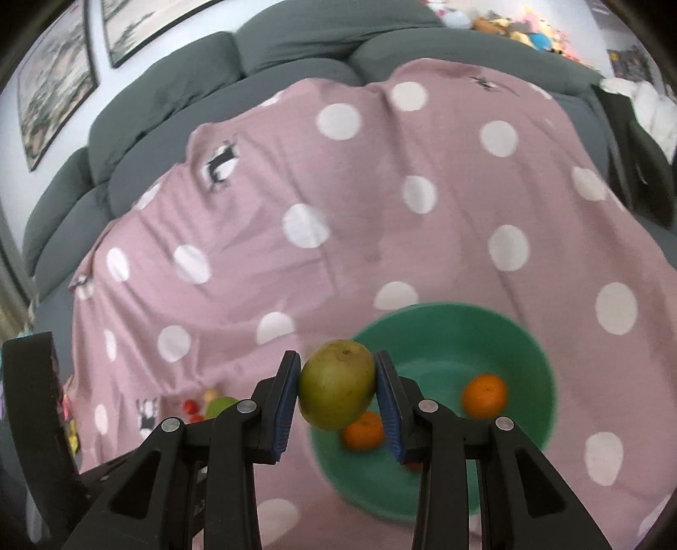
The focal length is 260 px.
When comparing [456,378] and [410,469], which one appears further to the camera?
[456,378]

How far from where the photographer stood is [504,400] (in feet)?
0.602

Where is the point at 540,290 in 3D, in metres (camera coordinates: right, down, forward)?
(0.276, 0.001, 0.274)

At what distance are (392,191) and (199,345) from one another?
1.372ft

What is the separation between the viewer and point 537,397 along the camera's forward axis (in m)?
0.151

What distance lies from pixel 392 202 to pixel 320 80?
0.851 feet

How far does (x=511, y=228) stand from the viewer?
12.40 inches

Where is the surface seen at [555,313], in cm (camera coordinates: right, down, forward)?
(28.6, 3.1, 25.2)

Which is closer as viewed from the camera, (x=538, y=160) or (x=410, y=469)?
(x=410, y=469)

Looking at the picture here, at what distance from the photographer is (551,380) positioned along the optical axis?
13.7 centimetres

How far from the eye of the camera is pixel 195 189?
353 mm

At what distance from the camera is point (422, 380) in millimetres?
265

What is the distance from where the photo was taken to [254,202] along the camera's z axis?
36.0 centimetres

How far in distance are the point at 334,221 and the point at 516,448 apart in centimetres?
37.0

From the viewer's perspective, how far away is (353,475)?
0.183 m

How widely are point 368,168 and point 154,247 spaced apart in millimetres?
382

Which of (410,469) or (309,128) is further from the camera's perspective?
(309,128)
